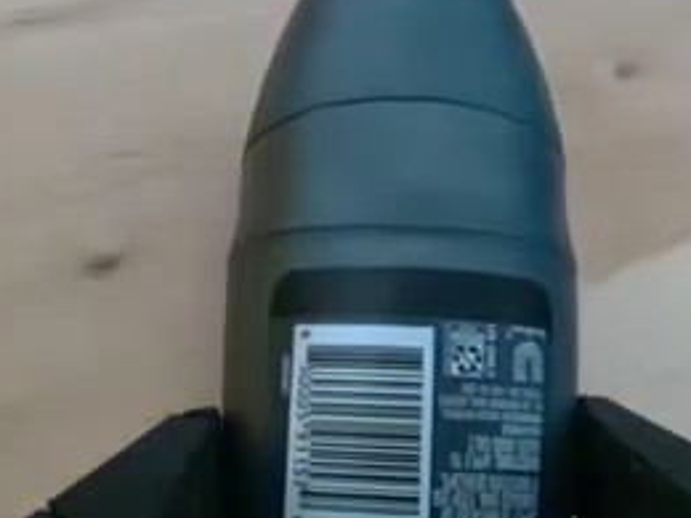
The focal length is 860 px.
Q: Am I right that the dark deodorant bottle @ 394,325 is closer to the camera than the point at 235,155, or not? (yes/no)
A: Yes
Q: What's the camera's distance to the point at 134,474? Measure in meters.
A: Its depth is about 0.082 m.
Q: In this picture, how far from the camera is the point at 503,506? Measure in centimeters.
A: The depth is 8.8 cm.
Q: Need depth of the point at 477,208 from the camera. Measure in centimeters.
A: 9.4 cm.
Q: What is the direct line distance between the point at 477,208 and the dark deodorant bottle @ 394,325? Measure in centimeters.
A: Best guess: 1.6 cm.
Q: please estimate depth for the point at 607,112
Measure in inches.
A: It's roughly 6.0 in from the lens.
